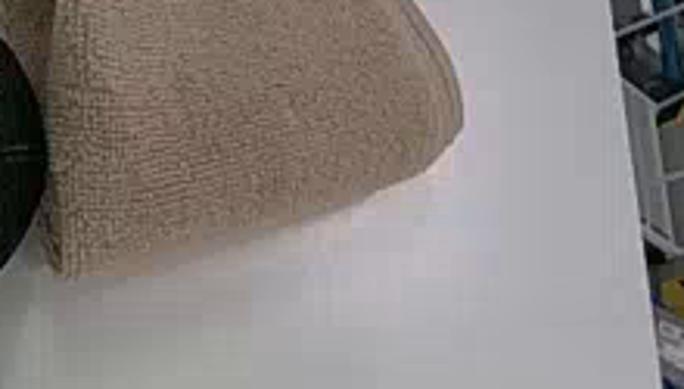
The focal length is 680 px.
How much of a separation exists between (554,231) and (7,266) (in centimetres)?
27.5

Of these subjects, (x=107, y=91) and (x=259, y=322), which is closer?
(x=107, y=91)

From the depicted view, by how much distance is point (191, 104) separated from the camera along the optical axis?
0.684 ft

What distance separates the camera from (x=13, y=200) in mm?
171

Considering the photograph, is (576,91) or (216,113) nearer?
(216,113)

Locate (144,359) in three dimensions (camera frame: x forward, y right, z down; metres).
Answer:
(0.204, -0.060, 0.050)

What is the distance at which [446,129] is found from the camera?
11.61 inches

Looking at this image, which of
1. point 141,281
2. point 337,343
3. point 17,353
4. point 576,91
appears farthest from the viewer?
point 576,91

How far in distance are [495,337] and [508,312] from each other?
16 millimetres

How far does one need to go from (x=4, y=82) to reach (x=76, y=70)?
0.020 metres

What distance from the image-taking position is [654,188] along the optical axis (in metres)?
2.141

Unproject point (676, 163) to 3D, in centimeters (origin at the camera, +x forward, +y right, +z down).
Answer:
(222.8, 104.1, -10.3)

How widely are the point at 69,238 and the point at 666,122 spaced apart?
7.962 ft

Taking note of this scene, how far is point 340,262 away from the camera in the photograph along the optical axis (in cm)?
26.6

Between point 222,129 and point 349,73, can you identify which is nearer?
point 222,129

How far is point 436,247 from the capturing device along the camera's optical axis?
0.306 meters

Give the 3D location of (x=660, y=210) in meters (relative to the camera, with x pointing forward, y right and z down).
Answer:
(2.123, 0.943, 0.042)

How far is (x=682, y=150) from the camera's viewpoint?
222.4 cm

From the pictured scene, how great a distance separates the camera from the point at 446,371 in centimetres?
28.5

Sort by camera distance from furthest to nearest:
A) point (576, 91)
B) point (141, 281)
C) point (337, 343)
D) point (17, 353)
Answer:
1. point (576, 91)
2. point (337, 343)
3. point (141, 281)
4. point (17, 353)

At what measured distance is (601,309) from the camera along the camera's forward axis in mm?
370

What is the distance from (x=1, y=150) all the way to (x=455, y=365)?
7.82 inches

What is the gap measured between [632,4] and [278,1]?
2.733 meters
